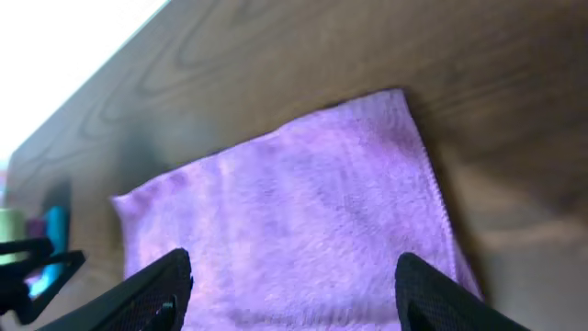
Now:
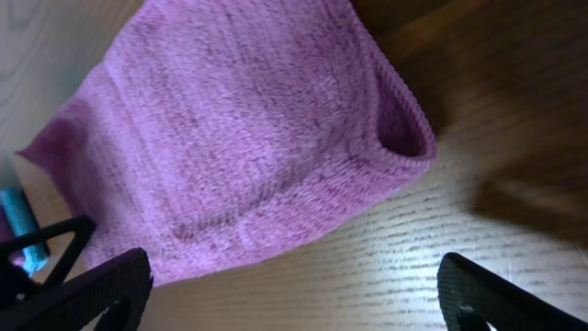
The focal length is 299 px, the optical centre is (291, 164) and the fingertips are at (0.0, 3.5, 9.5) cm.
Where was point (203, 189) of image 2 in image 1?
[272, 287]
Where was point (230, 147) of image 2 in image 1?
[311, 263]
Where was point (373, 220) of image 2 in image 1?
out of view
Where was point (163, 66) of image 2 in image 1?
[274, 182]
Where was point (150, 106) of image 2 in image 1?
[249, 205]
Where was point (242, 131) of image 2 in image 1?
[328, 256]
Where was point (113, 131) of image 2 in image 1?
[201, 207]
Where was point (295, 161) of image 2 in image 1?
[371, 299]
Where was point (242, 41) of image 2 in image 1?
[350, 195]
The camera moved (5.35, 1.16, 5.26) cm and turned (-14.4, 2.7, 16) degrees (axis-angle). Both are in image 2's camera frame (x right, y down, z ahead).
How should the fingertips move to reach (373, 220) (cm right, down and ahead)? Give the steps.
In image 1: out of view, so can't triangulate
Depth by eye ~ 12.8 cm
Right of the camera = (x - centre x) * depth / focal length = (373 - 291) * 12.8 / 299 = 3.5 cm
Down from the camera = (y - centre y) * depth / focal length = (220 - 164) * 12.8 / 299 = 2.4 cm
Offset = (right, down, depth) - fingertips = (3.5, 2.4, 12.8) - (0.0, 3.5, 9.5) = (3.5, -1.1, 3.3) cm
Between the fingers? no
